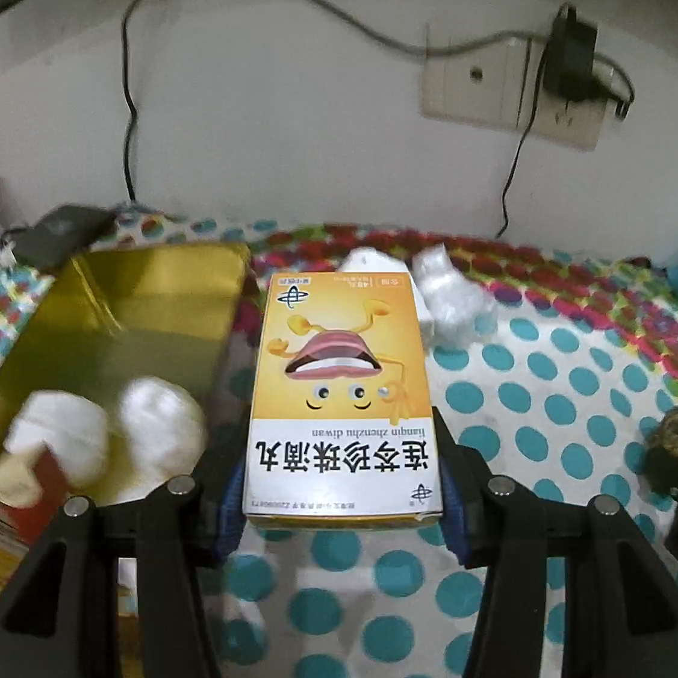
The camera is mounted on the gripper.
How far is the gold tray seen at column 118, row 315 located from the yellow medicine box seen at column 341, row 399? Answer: approx. 238mm
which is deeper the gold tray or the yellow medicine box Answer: the gold tray
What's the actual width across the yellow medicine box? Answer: approx. 51mm
